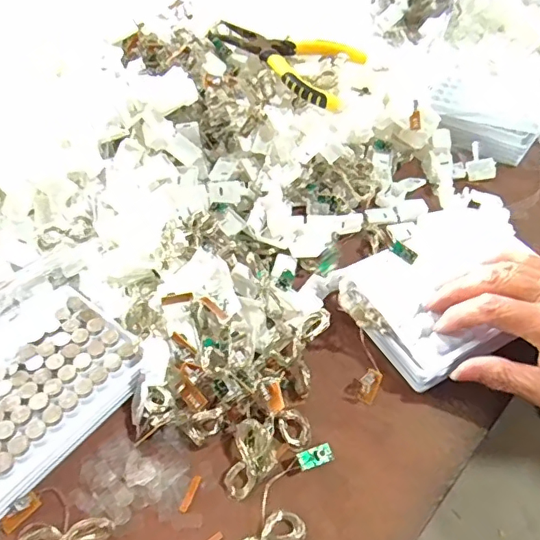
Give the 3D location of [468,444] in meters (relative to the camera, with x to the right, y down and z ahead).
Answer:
(0.125, 0.110, 0.322)

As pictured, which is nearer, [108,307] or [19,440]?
[19,440]

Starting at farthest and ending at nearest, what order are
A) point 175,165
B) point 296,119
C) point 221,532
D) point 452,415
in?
point 296,119, point 175,165, point 452,415, point 221,532

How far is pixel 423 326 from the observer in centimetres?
34.1

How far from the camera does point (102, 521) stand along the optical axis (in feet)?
0.939

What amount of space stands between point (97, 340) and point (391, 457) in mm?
203

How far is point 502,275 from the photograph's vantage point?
0.310 meters

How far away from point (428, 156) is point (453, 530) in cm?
73.1

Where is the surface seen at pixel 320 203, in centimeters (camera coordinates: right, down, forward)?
(4.7, -6.1, 46.9)

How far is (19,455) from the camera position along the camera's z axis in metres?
0.288

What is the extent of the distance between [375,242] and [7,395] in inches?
11.41

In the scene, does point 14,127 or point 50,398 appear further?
point 14,127

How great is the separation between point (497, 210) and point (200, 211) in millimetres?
260

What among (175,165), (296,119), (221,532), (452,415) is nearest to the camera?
(221,532)

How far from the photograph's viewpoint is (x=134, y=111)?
43.5 cm

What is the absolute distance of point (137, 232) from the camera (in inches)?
15.75

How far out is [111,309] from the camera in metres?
0.360

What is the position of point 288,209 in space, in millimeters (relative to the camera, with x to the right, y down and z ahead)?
(16, -51, 436)

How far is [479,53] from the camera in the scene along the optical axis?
61.9 centimetres

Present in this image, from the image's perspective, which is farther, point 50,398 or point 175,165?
point 175,165

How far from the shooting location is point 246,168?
1.591 feet

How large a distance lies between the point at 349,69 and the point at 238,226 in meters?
0.218

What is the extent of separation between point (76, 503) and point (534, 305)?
28.7 cm
